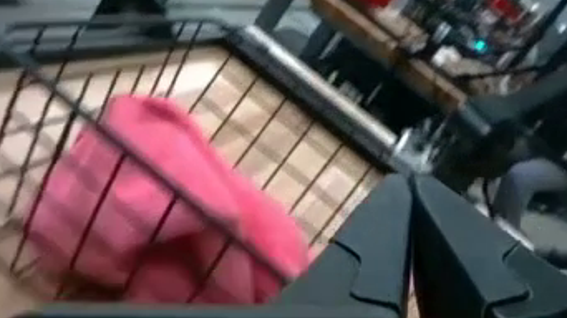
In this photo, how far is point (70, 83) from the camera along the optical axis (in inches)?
18.96

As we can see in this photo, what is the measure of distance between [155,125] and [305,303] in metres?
0.251

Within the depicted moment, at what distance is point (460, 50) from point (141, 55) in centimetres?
152.1

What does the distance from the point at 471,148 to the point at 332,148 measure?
0.177 meters

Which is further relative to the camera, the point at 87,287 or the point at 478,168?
the point at 478,168

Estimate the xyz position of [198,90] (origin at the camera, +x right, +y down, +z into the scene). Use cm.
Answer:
(-9.1, -7.6, 60.4)

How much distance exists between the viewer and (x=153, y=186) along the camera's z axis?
26.2 cm

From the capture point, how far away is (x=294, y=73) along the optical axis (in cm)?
79.3

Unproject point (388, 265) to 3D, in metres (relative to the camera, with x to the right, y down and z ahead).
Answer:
(0.013, 0.013, 0.068)

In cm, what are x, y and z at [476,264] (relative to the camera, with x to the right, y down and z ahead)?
(2.5, 1.4, 6.7)

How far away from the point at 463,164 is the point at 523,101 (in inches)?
4.46

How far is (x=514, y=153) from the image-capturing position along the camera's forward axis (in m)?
0.648

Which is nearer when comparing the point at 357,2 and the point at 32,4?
the point at 357,2

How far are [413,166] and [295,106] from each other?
0.609 ft

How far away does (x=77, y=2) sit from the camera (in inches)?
109.14

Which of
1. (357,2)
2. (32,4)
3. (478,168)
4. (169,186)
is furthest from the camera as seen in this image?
(32,4)

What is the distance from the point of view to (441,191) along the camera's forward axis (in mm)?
92

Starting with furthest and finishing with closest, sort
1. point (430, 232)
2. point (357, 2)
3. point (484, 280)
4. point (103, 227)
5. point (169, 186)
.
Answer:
point (357, 2) > point (103, 227) > point (169, 186) > point (430, 232) > point (484, 280)

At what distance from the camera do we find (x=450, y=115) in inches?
27.56

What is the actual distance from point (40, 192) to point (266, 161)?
293 millimetres

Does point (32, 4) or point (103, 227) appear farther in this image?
point (32, 4)

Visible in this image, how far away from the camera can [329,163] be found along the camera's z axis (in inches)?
25.48

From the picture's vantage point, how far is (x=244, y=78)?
0.705 metres
